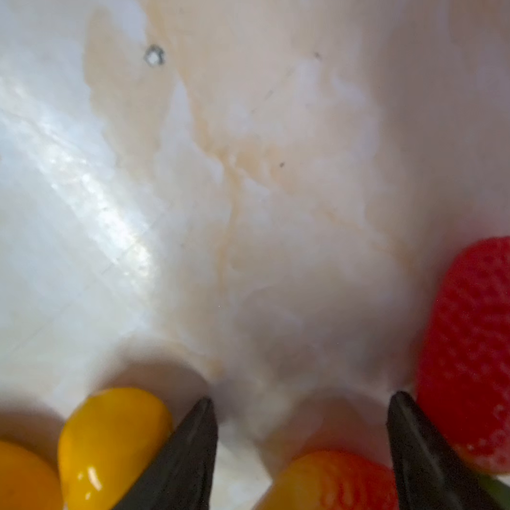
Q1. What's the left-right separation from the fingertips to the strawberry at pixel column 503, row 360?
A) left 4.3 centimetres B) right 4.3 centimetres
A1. B)

